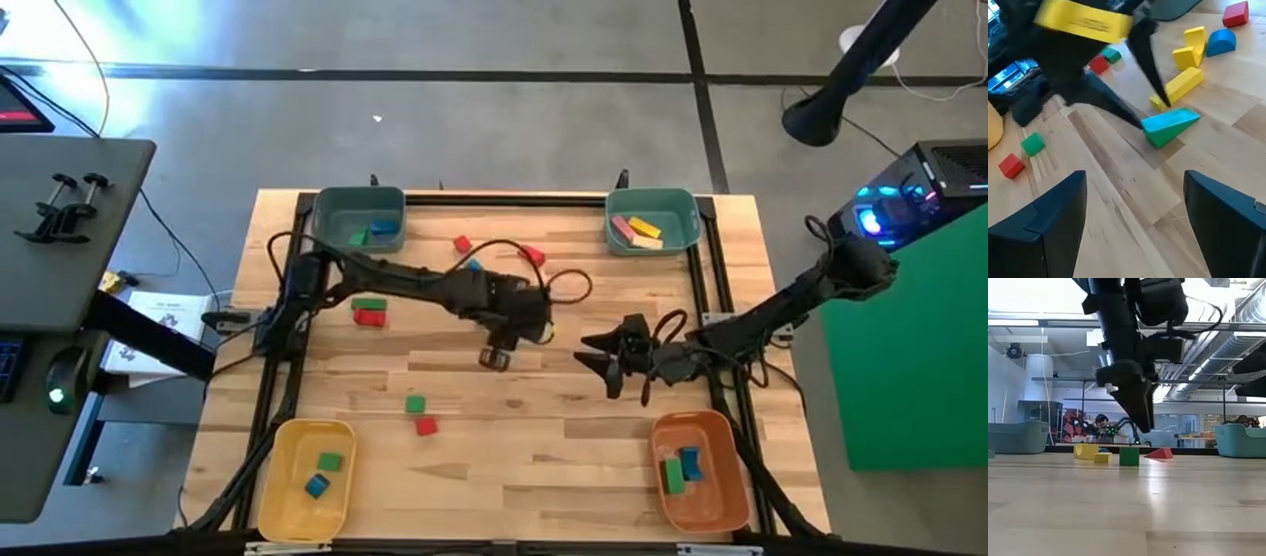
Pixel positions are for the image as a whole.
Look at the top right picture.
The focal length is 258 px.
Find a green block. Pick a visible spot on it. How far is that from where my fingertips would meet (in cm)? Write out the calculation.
Where the fingertips would meet: at (1139, 180), depth ≈ 10.9 cm
Green block: at (1169, 125), depth ≈ 27.9 cm
Forward = object depth − fingertip depth = 27.9 − 10.9 = 17.0 cm
Right of the fingertips ≈ 4.9 cm
Down from the fingertips ≈ -3.1 cm
Straight-line distance = √(forward² + right² + down²) = √(17.0² + 4.9² + (-3.1)²) = 18.0 cm
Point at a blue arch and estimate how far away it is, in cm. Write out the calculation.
Pixel: (1219, 42)
Opposite edges: (1217, 29), (1222, 53)
Span in pixels = √((1222 − 1217)² + (53 − 29)²) = 25 px
Real span ≈ 3.4 cm
Distance = focal length × real span / span in pixels = 258 × 3.4 / 25 = 35.1 cm
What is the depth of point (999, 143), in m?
0.516
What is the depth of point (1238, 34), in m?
0.364
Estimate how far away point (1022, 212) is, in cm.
7.0
